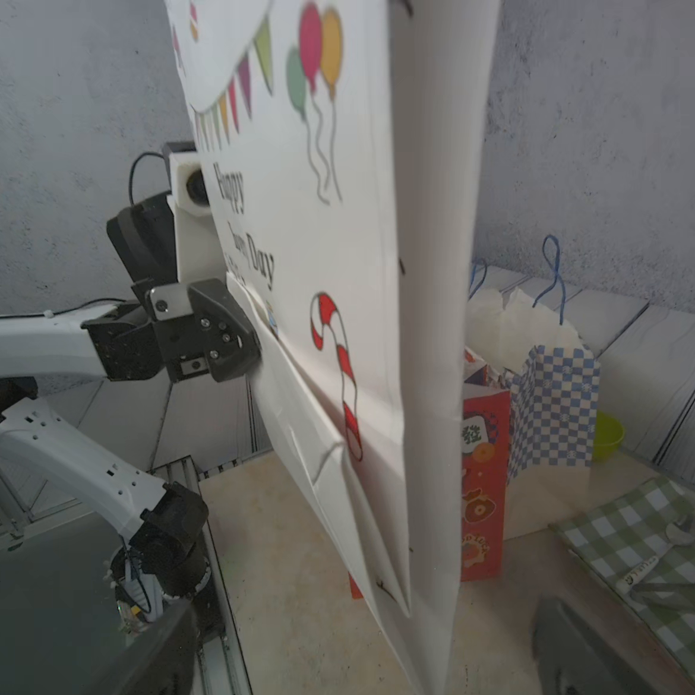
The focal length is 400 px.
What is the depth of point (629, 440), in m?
0.715
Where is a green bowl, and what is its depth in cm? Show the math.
Pixel: (607, 429)
Edge pixels: (606, 459), (611, 415)
Size in pixels = sqrt((611 - 606)^2 + (459 - 415)^2) = 44 px
Actual size: about 7.6 cm
Distance = focal length * actual size / size in pixels = 400 * 7.6 / 44 = 69.1 cm
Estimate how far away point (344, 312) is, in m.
0.095
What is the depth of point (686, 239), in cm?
58.4
